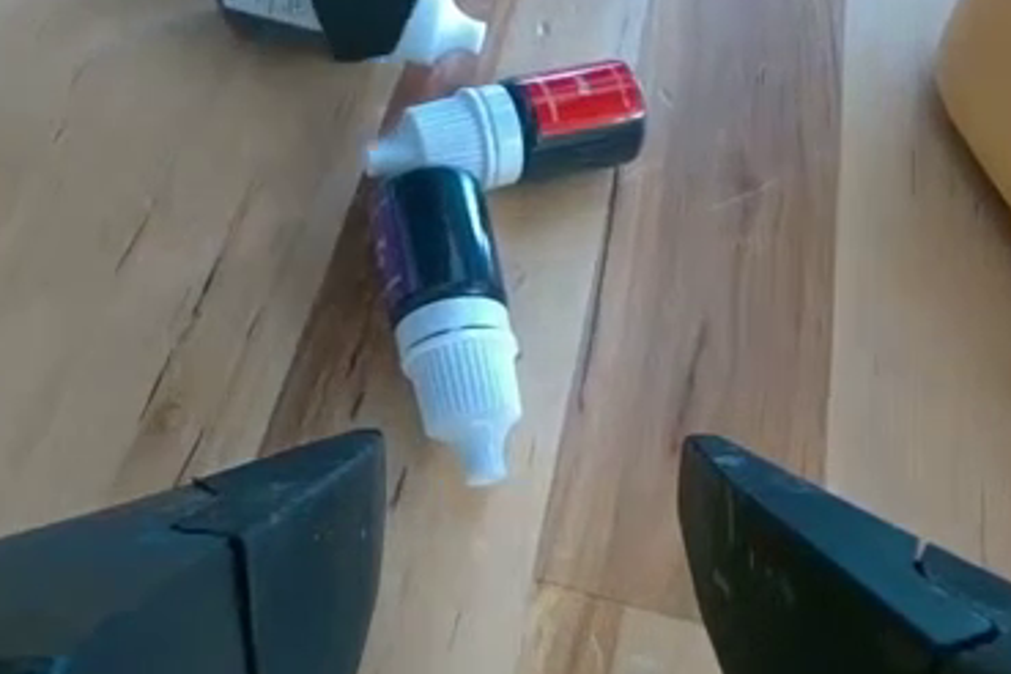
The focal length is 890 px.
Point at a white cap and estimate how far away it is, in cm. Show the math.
Position in the image: (453, 332)
Edges: (454, 299), (464, 463)
Apparent span = sqrt((464 - 454)^2 + (463 - 299)^2) = 164 px
Real span: about 2.4 cm
Depth = focal length * real span / apparent span = 890 * 2.4 / 164 = 13.0 cm
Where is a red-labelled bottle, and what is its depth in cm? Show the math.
Position in the image: (532, 127)
Edges: (368, 158), (643, 107)
Apparent span = sqrt((643 - 368)^2 + (158 - 107)^2) = 280 px
Real span: about 4.9 cm
Depth = focal length * real span / apparent span = 890 * 4.9 / 280 = 15.6 cm
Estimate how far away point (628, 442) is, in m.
0.142
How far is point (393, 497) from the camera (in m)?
0.132
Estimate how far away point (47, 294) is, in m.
0.139
